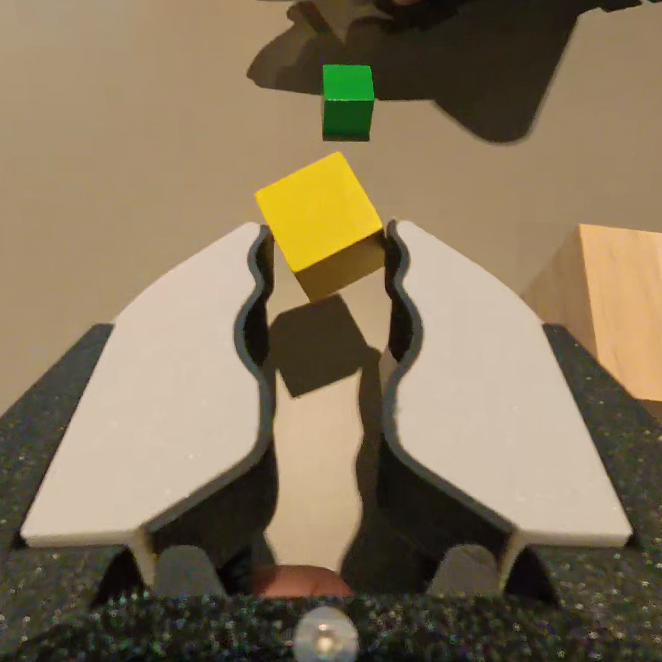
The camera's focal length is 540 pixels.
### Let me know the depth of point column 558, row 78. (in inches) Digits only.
9.7

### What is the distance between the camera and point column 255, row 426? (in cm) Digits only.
7.8

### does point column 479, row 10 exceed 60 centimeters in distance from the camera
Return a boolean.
False

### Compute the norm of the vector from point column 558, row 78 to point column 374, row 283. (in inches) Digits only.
5.7

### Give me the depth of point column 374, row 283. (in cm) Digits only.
20.0

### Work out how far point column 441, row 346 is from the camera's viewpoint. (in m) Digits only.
0.092

